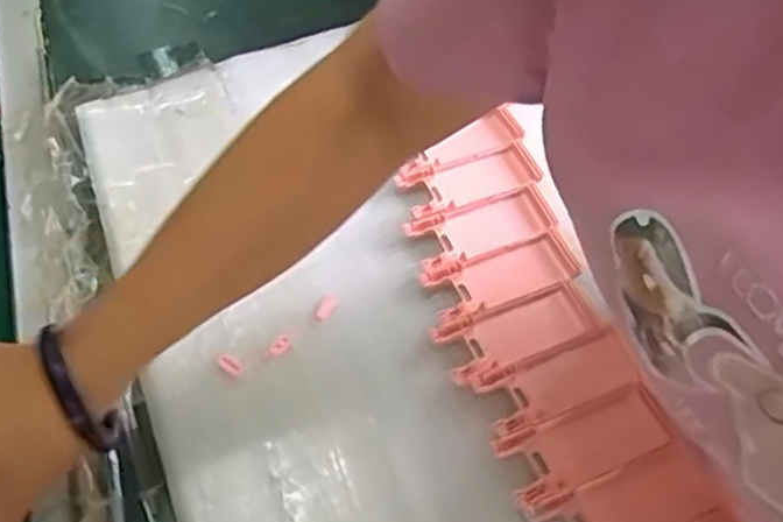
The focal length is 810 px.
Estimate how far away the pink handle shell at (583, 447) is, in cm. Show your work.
Endpoints: (515, 494), (655, 404)
True span: about 9.7 cm
Apparent span = sqrt((655 - 515)^2 + (494 - 404)^2) = 166 px
Depth = focal length * true span / apparent span = 810 * 9.7 / 166 = 47.3 cm
